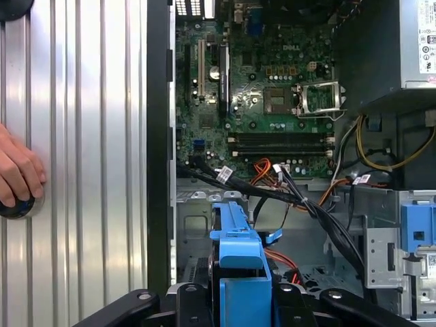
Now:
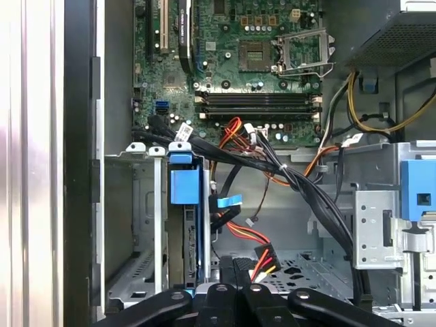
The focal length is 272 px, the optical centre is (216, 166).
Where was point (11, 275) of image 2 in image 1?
[69, 287]
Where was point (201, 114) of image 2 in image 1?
[234, 153]
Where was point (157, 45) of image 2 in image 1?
[195, 92]
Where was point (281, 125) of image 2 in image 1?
[300, 161]
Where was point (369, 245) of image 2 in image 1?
[377, 270]
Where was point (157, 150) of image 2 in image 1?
[214, 197]
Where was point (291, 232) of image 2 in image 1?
[307, 250]
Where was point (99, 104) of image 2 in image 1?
[172, 163]
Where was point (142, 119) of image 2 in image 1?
[181, 155]
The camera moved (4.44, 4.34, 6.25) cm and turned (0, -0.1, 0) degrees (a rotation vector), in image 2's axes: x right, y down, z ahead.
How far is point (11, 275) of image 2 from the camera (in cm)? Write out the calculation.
In image 1: (69, 287)
Lens distortion: small
With the camera's turn undone = (69, 287) rotated by (0, 0.1, 0) degrees = (70, 287)
Disparity in x = 70 − 11 = 59 px
Pixels from centre = 70 − 216 = -146 px
Depth = (focal length × move right − pixels from centre × move ahead) / disparity = (272 × 4.44 − (-146) × 6.25) / 59 = (1207.68 − (-912.5)) / 59 = 2120.18 / 59 = 35.9 cm
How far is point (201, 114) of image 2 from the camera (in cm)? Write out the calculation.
In image 1: (234, 153)
Lens distortion: small
With the camera's turn undone = (234, 153) rotated by (0, 0.1, 0) degrees = (234, 153)
Disparity in y = 153 − 114 = 39 px
Pixels from centre = 153 − 166 = -13 px
Depth = (focal length × move down − pixels from centre × move ahead) / disparity = (272 × 4.34 − (-13) × 6.25) / 39 = (1180.48 − (-81.25)) / 39 = 1261.73 / 39 = 32.4 cm
